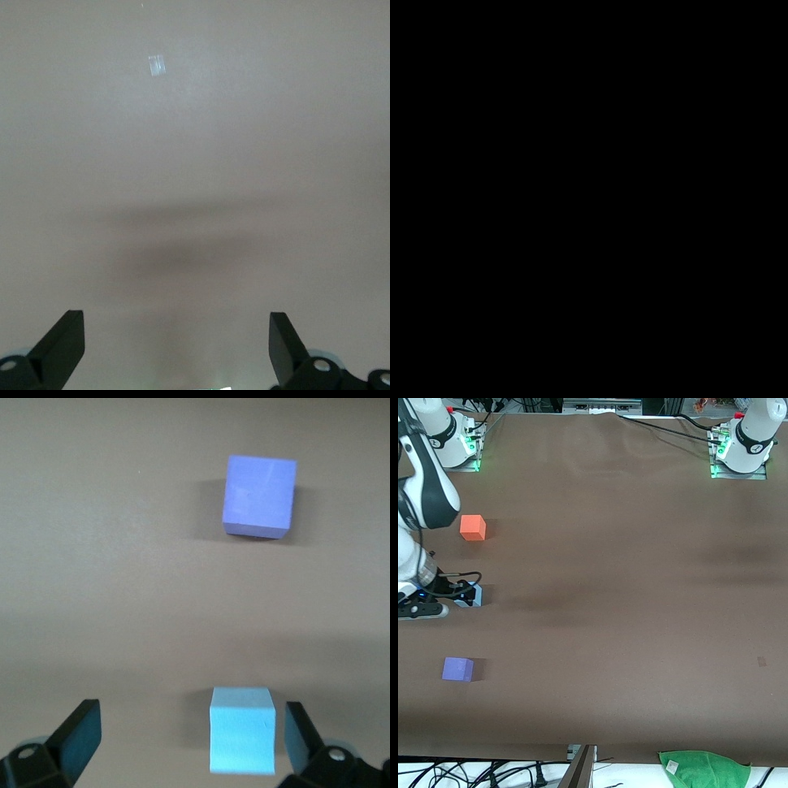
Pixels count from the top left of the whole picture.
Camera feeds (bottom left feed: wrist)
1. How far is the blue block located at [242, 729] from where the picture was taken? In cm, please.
Its depth is about 28.5 cm.
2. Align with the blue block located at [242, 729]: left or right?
right
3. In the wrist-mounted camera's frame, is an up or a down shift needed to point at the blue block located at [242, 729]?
Shift down.
